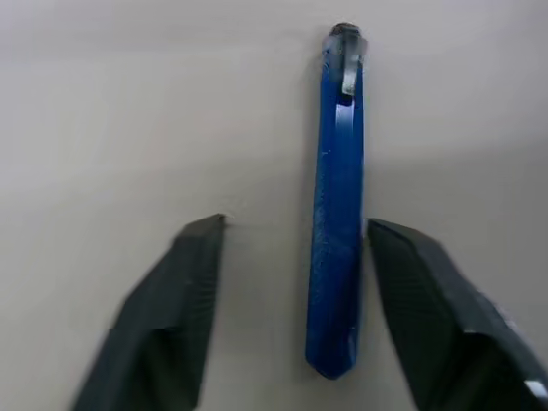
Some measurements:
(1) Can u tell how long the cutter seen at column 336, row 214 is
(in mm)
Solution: 107
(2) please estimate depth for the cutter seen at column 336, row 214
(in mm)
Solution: 95
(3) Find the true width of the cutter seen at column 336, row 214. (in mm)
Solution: 14
